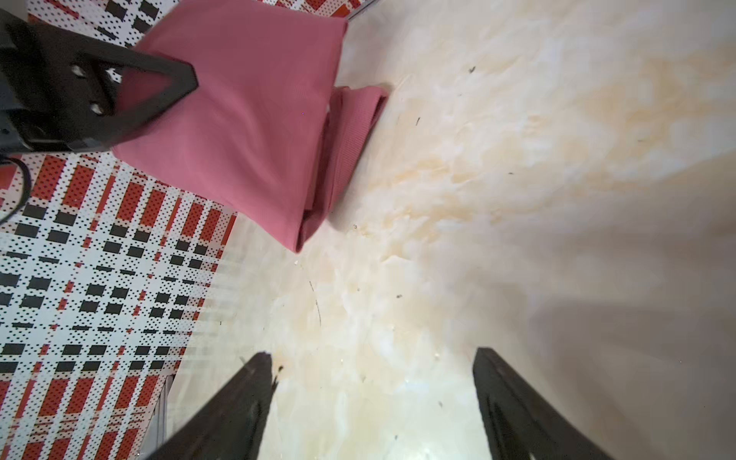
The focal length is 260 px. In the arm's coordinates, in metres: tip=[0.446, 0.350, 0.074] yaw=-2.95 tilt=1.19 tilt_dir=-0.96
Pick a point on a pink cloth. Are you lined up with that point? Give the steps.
Pink cloth: pixel (249, 144)
Going straight down, the gripper lands at: (451, 376)
Error right in the picture ≈ -0.089 m
Error up in the picture ≈ 0.149 m
Picture right, in the arm's axes = (cos(yaw), sin(yaw)) = (cos(-2.95), sin(-2.95)) = (-0.982, -0.190)
Picture up, in the arm's axes = (-sin(yaw), cos(yaw)) = (0.190, -0.982)
Move = error right * picture right + error up * picture up = -0.089 * (-0.982, -0.190) + 0.149 * (0.190, -0.982) = (0.116, -0.129) m
Goal = tip + move = (0.446, 0.350) + (0.116, -0.129) = (0.562, 0.221) m
Distance to move = sqrt(0.116^2 + (-0.129)^2) = 0.173 m
Lined up (within 0.02 m)? 0.173 >= 0.02, so no
